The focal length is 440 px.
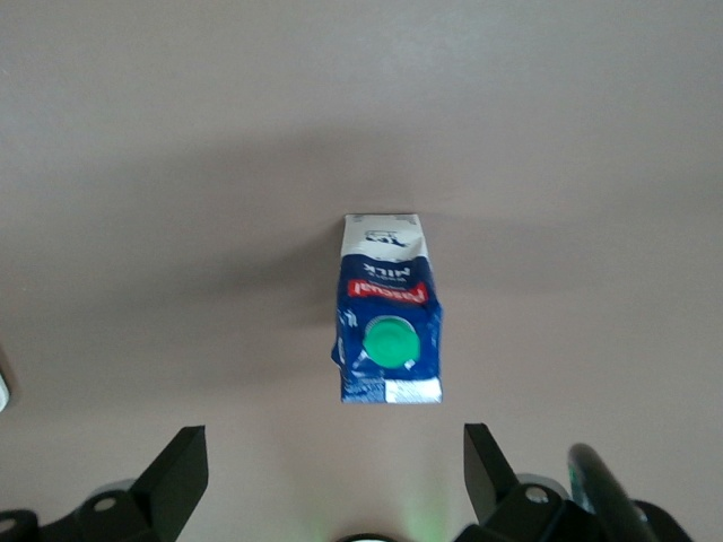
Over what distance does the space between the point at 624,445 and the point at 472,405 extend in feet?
0.72

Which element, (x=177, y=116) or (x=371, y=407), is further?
(x=371, y=407)

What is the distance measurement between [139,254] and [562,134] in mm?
452

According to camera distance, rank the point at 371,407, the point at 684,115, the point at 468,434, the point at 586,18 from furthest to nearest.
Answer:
the point at 371,407 > the point at 684,115 > the point at 586,18 > the point at 468,434

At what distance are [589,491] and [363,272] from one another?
0.22 m

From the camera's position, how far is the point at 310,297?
1.601 ft

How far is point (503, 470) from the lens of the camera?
0.12 meters

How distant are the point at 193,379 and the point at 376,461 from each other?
26.0cm

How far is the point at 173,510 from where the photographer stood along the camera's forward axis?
0.405 feet

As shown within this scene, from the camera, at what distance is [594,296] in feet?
1.61

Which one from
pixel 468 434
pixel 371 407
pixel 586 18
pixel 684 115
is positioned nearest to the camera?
pixel 468 434

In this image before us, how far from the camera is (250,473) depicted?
58.8 centimetres

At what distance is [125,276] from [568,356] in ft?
1.70

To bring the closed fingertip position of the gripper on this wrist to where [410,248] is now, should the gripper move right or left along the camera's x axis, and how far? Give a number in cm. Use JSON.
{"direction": "right", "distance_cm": 5.0}

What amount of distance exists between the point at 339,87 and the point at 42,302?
1.330ft

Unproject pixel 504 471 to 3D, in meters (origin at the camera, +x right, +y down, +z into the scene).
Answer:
(0.037, 0.053, 0.116)

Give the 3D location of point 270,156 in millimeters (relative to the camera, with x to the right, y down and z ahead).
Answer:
(-92, -115, 430)

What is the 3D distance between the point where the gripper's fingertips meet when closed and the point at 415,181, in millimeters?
321

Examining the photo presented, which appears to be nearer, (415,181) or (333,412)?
(415,181)

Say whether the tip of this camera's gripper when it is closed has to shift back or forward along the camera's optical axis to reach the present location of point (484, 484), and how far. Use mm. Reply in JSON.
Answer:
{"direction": "back", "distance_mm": 39}

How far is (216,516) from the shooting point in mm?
618

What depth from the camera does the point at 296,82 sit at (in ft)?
1.33

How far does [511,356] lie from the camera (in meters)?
0.52

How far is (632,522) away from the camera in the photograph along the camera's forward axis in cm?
9.2

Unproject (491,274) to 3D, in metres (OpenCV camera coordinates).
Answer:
(0.140, 0.002, 0.479)

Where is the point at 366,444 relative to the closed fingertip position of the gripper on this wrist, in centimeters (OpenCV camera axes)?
(1.4, 16.5, 40.6)

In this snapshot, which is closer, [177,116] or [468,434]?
[468,434]
